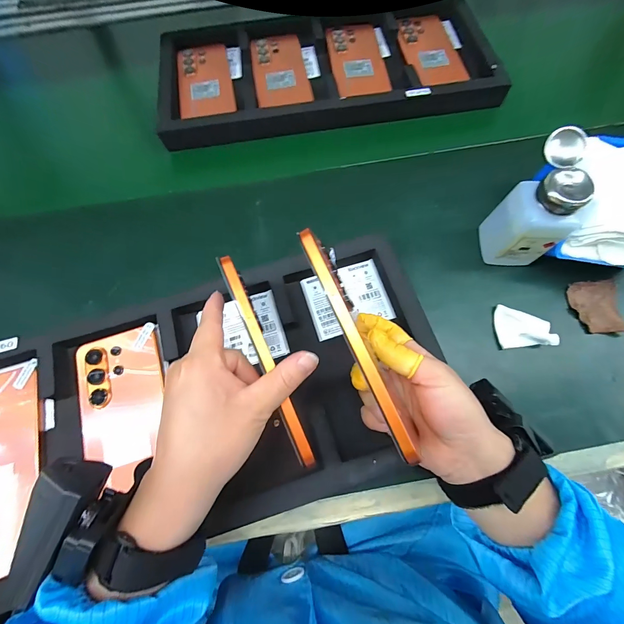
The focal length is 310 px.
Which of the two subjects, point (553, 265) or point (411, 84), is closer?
point (553, 265)

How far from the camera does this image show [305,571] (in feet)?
0.87

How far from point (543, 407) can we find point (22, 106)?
6.402 ft

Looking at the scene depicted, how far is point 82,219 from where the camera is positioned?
0.39 m

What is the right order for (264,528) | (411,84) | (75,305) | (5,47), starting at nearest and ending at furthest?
(264,528) < (75,305) < (411,84) < (5,47)

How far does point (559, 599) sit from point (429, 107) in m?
0.52

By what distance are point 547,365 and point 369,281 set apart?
194mm

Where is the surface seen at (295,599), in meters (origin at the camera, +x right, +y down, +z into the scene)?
(-0.012, 0.216, 0.232)

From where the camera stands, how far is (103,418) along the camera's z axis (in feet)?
0.94

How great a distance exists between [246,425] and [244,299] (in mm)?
90

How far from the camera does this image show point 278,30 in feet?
1.61

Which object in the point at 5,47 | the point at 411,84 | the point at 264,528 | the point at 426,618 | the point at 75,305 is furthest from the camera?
the point at 5,47

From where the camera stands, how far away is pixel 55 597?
162mm

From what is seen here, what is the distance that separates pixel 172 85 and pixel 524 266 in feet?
1.73

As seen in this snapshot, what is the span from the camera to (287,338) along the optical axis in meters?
0.32

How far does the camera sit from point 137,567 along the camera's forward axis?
16.8 centimetres

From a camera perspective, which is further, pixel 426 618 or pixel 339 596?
pixel 339 596

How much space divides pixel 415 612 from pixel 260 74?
0.63 metres

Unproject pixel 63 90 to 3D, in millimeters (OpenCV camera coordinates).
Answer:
(-985, -876, 1223)

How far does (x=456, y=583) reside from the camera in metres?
0.32

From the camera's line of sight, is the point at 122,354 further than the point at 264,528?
Yes

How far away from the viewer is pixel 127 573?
0.17 m

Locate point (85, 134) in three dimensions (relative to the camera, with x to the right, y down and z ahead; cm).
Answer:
(-102.0, -79.7, 138.8)
